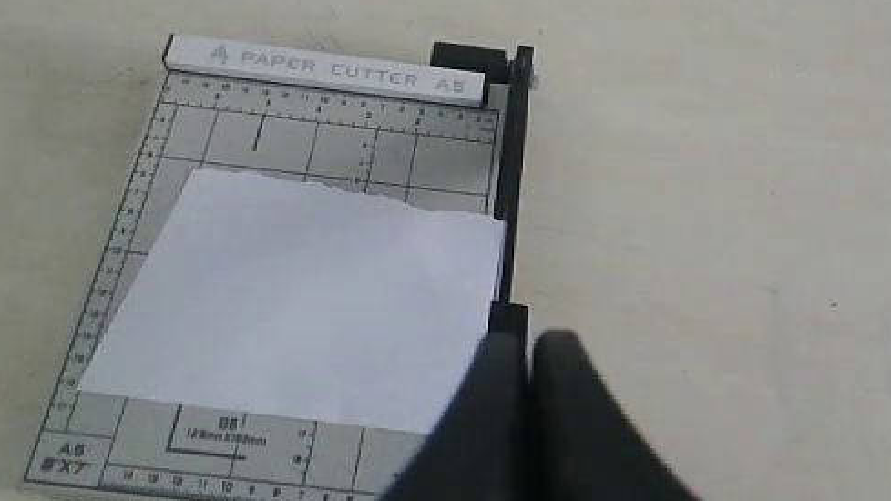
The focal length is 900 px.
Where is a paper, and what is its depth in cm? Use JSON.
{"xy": [285, 299], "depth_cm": 41.1}
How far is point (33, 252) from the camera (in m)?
0.451
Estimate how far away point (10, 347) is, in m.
0.428
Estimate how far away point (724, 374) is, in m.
0.447
